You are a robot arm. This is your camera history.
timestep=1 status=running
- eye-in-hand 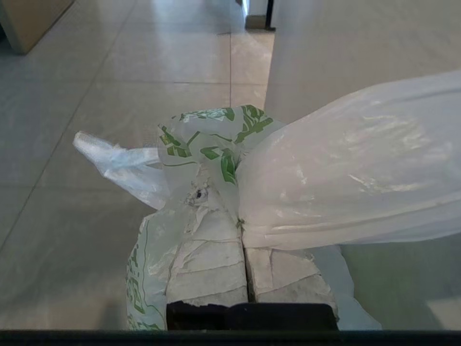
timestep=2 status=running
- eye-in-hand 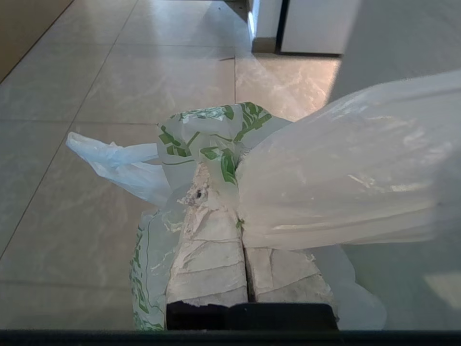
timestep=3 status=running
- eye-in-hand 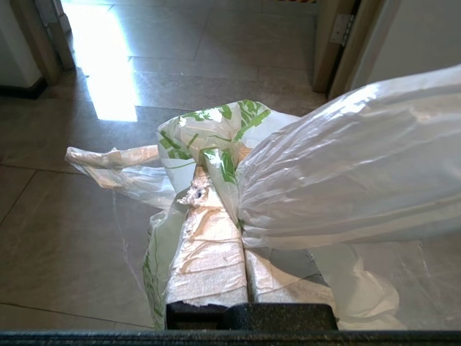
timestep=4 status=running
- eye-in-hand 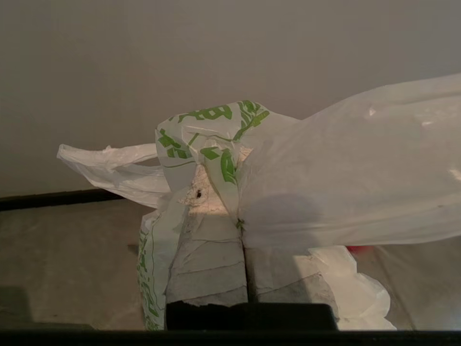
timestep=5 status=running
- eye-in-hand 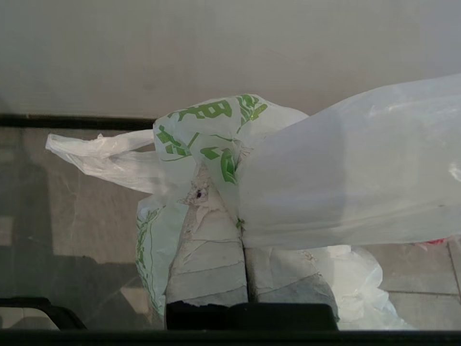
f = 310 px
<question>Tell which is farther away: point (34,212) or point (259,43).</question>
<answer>point (34,212)</answer>
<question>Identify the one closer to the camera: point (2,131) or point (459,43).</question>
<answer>point (459,43)</answer>
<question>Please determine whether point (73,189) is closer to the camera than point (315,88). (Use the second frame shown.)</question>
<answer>yes</answer>
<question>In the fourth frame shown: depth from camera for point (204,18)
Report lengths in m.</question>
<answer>0.57 m</answer>
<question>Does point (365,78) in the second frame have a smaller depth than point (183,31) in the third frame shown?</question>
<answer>yes</answer>
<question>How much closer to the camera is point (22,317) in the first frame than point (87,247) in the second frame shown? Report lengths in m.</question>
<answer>0.12 m</answer>
